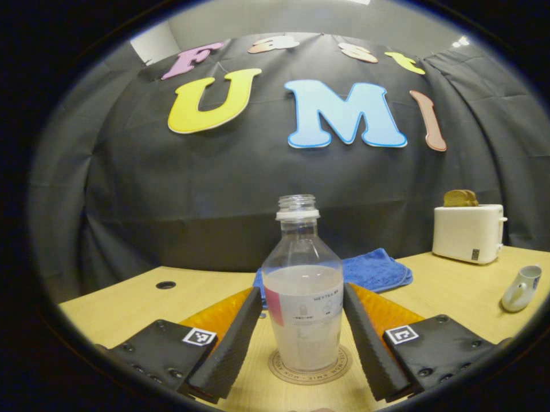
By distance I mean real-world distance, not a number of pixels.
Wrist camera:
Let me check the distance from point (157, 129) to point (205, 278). 22.8 in
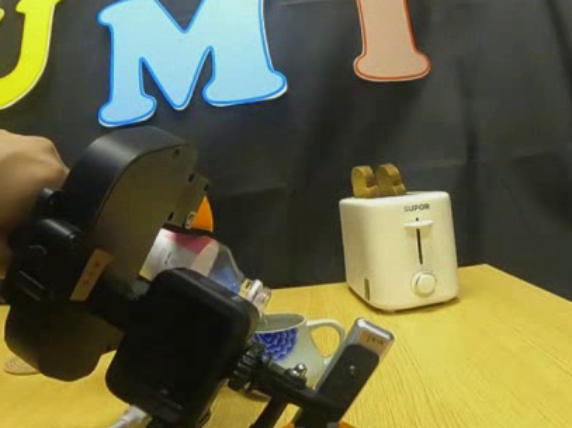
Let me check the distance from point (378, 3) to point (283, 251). 23.4 in
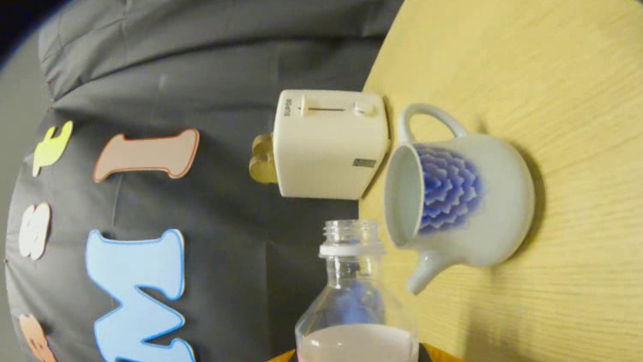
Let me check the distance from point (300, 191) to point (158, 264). 13.9 in
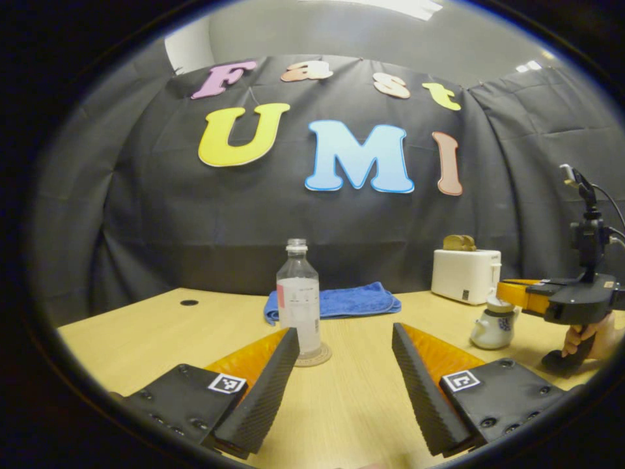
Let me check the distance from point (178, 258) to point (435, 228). 36.5 in
